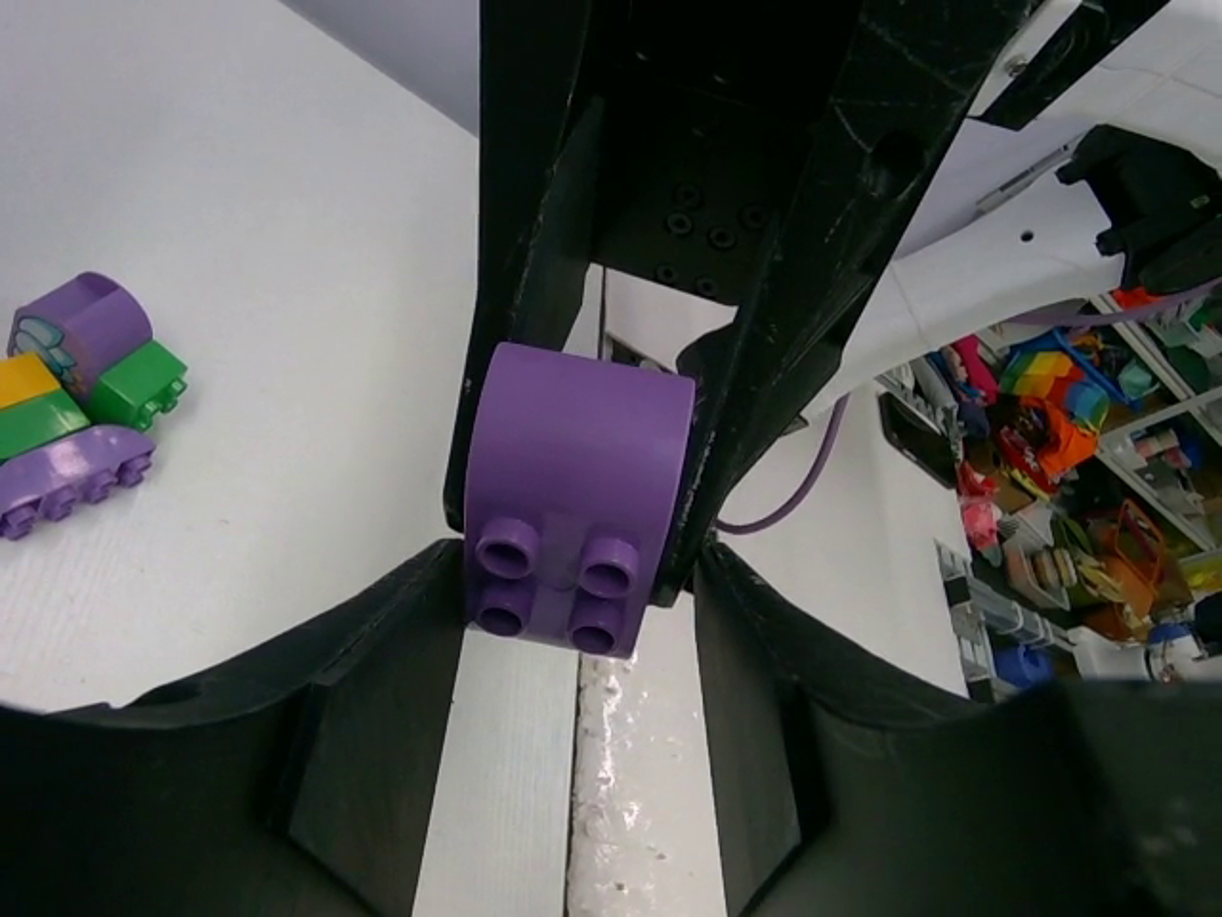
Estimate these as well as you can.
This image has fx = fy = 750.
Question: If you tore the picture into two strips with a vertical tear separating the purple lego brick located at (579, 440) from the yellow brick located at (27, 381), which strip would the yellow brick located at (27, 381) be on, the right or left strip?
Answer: left

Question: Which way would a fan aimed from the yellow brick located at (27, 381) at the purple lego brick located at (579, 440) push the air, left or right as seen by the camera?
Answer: right

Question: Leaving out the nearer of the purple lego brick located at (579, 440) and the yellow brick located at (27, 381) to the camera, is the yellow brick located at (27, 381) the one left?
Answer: yes

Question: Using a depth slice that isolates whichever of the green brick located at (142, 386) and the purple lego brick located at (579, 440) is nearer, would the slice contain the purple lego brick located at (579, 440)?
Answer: yes

